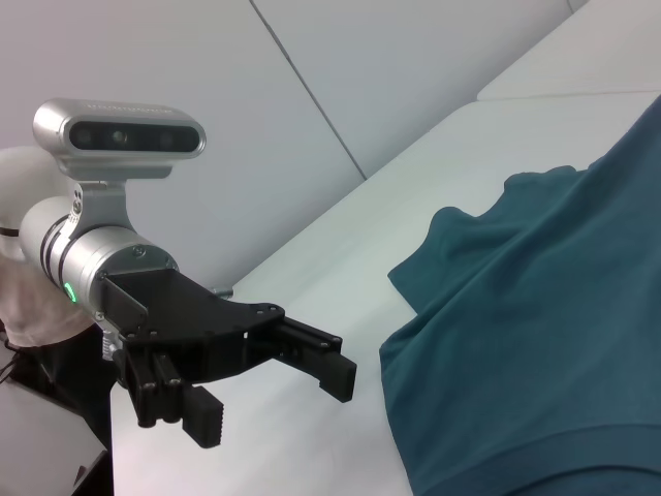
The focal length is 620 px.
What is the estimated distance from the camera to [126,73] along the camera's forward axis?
74.1 cm

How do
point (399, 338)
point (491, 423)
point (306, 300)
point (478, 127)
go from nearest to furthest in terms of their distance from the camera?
point (491, 423), point (399, 338), point (306, 300), point (478, 127)

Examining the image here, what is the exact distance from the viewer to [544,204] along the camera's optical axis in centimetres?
50.3

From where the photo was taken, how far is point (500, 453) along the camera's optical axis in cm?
32.5

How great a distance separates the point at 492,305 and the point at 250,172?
473 millimetres

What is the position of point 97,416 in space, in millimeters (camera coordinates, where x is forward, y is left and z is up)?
(821, 311, -216)

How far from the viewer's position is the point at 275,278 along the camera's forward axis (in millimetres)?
739

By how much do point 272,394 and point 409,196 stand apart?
0.940 feet

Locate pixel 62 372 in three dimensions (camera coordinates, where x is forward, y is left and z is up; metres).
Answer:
(0.795, 0.345, -0.153)

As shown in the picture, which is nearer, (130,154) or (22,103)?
(130,154)

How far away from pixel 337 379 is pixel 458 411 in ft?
0.283

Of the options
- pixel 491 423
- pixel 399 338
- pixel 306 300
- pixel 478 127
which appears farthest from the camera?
pixel 478 127

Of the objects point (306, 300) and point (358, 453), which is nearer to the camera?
point (358, 453)

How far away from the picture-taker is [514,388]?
0.356m

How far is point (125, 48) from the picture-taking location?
28.90 inches

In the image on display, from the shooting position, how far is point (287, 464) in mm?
433

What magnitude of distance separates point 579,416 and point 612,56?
504 mm

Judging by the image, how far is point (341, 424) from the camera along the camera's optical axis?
433 mm

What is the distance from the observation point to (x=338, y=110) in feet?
2.750

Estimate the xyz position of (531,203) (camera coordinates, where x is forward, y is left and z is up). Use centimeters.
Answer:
(51.5, -16.0, 3.9)

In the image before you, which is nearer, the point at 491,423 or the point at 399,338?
the point at 491,423

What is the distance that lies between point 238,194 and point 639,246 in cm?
53.9

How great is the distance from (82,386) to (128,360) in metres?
0.551
